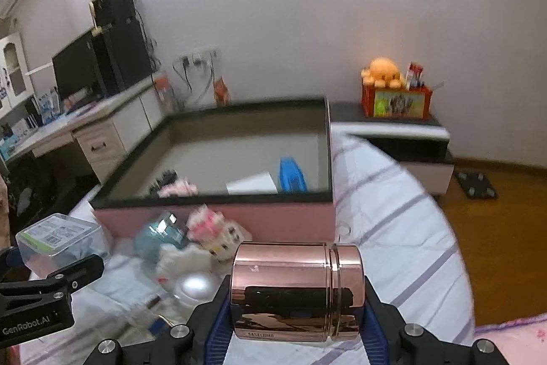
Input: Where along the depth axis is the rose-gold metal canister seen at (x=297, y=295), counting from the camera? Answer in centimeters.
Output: 9.3 centimeters.
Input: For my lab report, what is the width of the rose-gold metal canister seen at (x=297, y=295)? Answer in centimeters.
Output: 5.1 centimeters.
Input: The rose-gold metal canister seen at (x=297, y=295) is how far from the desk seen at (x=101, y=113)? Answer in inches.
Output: 47.4 inches.
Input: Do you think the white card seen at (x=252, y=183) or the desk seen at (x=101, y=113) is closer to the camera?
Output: The white card.
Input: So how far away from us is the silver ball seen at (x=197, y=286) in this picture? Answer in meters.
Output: 0.177 meters.
